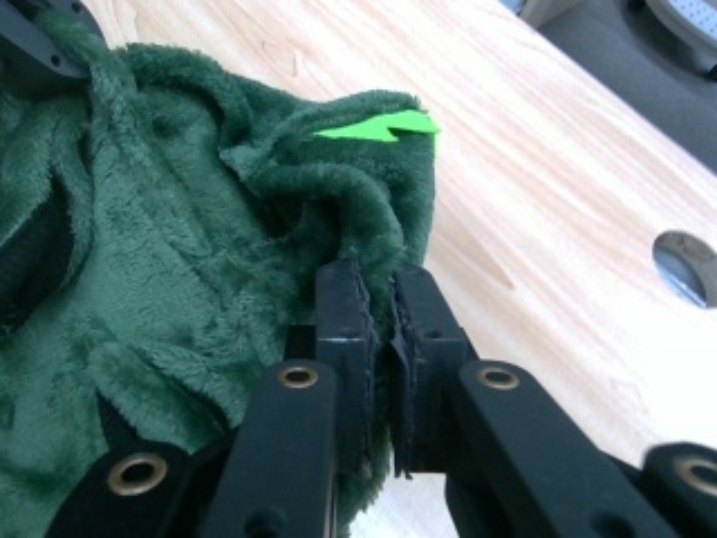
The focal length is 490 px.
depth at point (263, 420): 60 mm
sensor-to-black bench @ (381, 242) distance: not in frame
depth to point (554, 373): 234 mm
